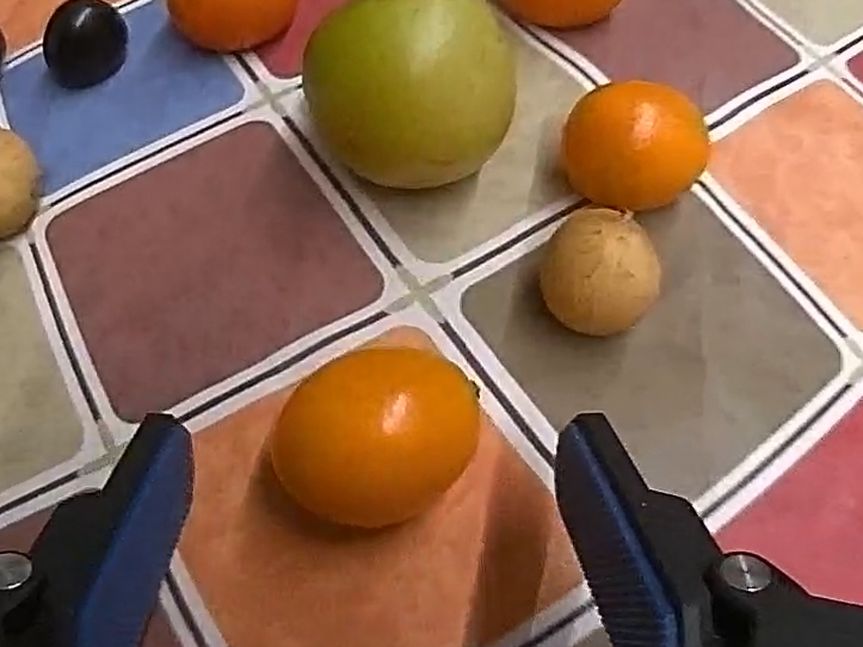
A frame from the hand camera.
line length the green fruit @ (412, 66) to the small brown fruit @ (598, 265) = 5.4 cm.
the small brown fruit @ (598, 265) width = 2.5 cm.
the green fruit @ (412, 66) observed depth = 14.7 cm.
